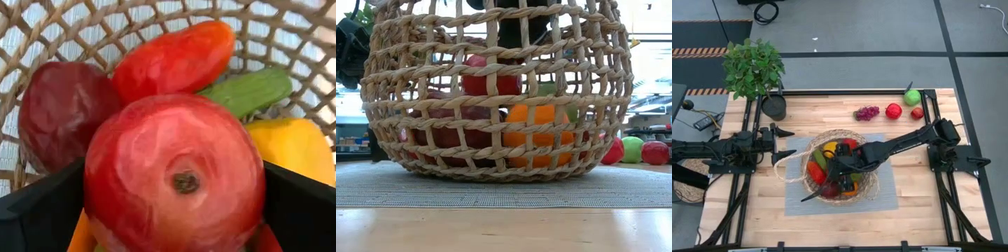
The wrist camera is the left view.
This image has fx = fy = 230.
> From where this photo was taken, how far away is pixel (30, 98)?
[A] 25.4 cm
[B] 12.7 cm
B
> please estimate depth for the red apple located at (172, 182)
[A] 2.2 cm
[B] 4.1 cm
[C] 7.8 cm
C
> How far is pixel (149, 228) located from pixel (30, 98)?
[A] 22.4 cm
[B] 48.6 cm
[C] 10.3 cm
[D] 4.8 cm
C
